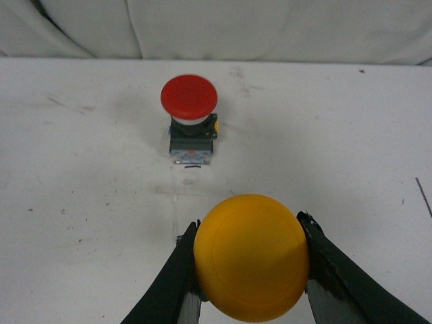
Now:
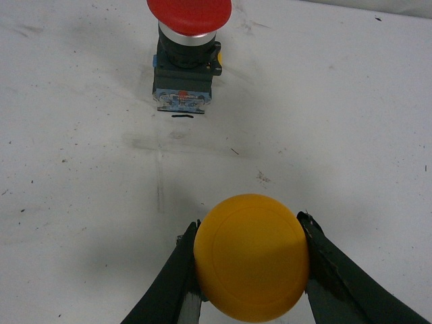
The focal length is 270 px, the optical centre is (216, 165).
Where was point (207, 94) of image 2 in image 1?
[209, 151]
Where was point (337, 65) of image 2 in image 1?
[323, 115]
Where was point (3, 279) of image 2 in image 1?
[67, 288]
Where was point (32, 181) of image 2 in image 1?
[86, 220]
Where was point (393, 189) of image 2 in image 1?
[371, 220]
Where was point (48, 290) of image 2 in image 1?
[96, 298]
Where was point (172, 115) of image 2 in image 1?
[185, 166]
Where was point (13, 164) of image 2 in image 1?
[74, 207]
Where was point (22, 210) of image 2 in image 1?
[79, 240]
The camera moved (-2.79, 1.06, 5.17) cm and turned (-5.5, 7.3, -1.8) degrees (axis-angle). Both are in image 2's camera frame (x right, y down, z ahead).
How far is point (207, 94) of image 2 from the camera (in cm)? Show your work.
In image 1: (209, 151)
Lens distortion: small
Without the rotation = (209, 151) rotated by (5.5, -7.3, 1.8) degrees = (175, 124)
Parallax in x = 175 - 207 = -32 px
Pixels from centre = 175 - 216 = -41 px
Depth = (focal length × move right - pixels from centre × move ahead) / parallax = (270 × (-2.79) - (-41) × 5.17) / (-32) = (-753.3 - (-211.97)) / (-32) = -541.33 / (-32) = 16.9 cm
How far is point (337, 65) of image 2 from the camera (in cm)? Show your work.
In image 1: (323, 115)
Lens distortion: small
Without the rotation = (323, 115) rotated by (5.5, -7.3, 1.8) degrees = (289, 93)
Parallax in x = 289 - 337 = -48 px
Pixels from centre = 289 - 216 = 73 px
Depth = (focal length × move right - pixels from centre × move ahead) / parallax = (270 × (-2.79) - 73 × 5.17) / (-48) = (-753.3 - 377.41) / (-48) = -1130.71 / (-48) = 23.6 cm
